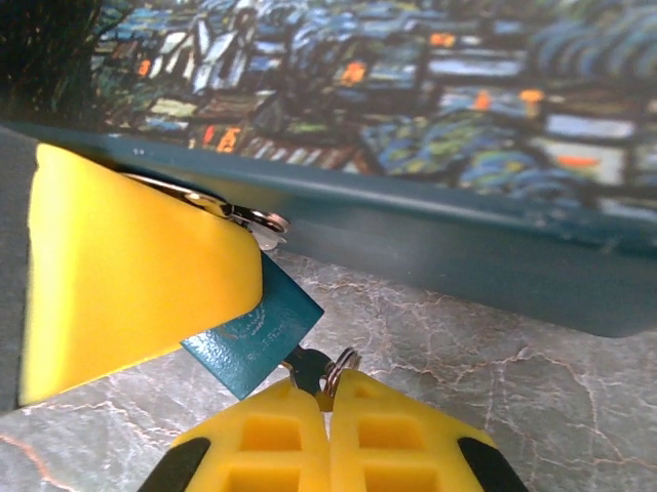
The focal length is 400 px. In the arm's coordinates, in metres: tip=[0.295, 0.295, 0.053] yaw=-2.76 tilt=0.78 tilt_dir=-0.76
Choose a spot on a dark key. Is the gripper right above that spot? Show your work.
Dark key: pixel (309, 370)
Going straight down, the gripper lands at: (377, 379)
Offset right in the image ≈ -0.003 m
Offset up in the image ≈ 0.006 m
Image right, in the arm's axes = (cos(yaw), sin(yaw)) = (cos(-2.76), sin(-2.76)) = (-0.928, -0.372)
Image up, in the arm's axes = (-sin(yaw), cos(yaw)) = (0.372, -0.928)
Move = offset right · image right + offset up · image up = -0.003 · (-0.928, -0.372) + 0.006 · (0.372, -0.928) = (0.005, -0.004) m
Goal = tip + move = (0.295, 0.295) + (0.005, -0.004) = (0.300, 0.291) m
Length of the move = √(0.005² + (-0.004)²) = 0.006 m
Lined up (within 0.02 m)? 0.006 < 0.02, so yes
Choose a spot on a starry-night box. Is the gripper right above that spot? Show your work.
Starry-night box: pixel (411, 123)
Going straight down, the gripper lands at: (377, 379)
Offset right in the image ≈ 0.029 m
Offset up in the image ≈ 0.037 m
Image right, in the arm's axes = (cos(yaw), sin(yaw)) = (cos(-2.76), sin(-2.76)) = (-0.928, -0.372)
Image up, in the arm's axes = (-sin(yaw), cos(yaw)) = (0.372, -0.928)
Move = offset right · image right + offset up · image up = 0.029 · (-0.928, -0.372) + 0.037 · (0.372, -0.928) = (-0.013, -0.045) m
Goal = tip + move = (0.295, 0.295) + (-0.013, -0.045) = (0.282, 0.250) m
Length of the move = √((-0.013)² + (-0.045)²) = 0.047 m
Lined up (within 0.02 m)? 0.047 ≥ 0.02, so no
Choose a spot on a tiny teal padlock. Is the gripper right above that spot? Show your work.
Tiny teal padlock: pixel (252, 332)
Going straight down, the gripper lands at: (377, 379)
Offset right in the image ≈ -0.011 m
Offset up in the image ≈ 0.013 m
Image right, in the arm's axes = (cos(yaw), sin(yaw)) = (cos(-2.76), sin(-2.76)) = (-0.928, -0.372)
Image up, in the arm's axes = (-sin(yaw), cos(yaw)) = (0.372, -0.928)
Move = offset right · image right + offset up · image up = -0.011 · (-0.928, -0.372) + 0.013 · (0.372, -0.928) = (0.015, -0.008) m
Goal = tip + move = (0.295, 0.295) + (0.015, -0.008) = (0.310, 0.287) m
Length of the move = √(0.015² + (-0.008)²) = 0.017 m
Lined up (within 0.02 m)? 0.017 < 0.02, so yes
